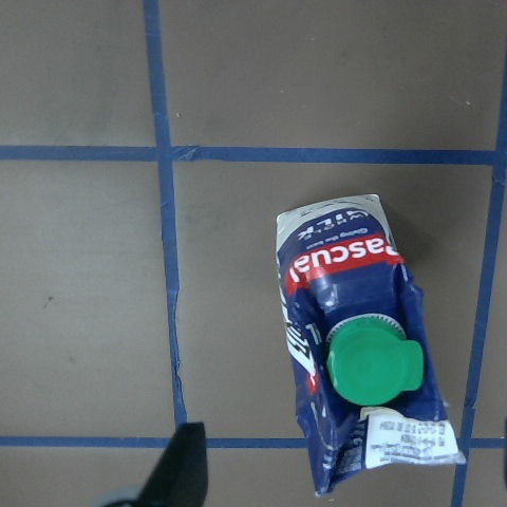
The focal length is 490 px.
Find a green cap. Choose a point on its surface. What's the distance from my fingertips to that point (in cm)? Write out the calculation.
Where the fingertips would meet: pixel (352, 431), depth ≈ 16.0 cm
Green cap: pixel (375, 364), depth ≈ 17.6 cm
Ahead = object depth - fingertip depth = 17.6 - 16.0 = 1.6 cm
Right of the fingertips ≈ 0.9 cm
Down from the fingertips ≈ -1.8 cm
Distance = √(ahead² + right² + down²) = √(1.6² + 0.9² + (-1.8)²) = 2.6 cm
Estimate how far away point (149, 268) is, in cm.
36.0
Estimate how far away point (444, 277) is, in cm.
36.6
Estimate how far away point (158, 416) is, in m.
0.397
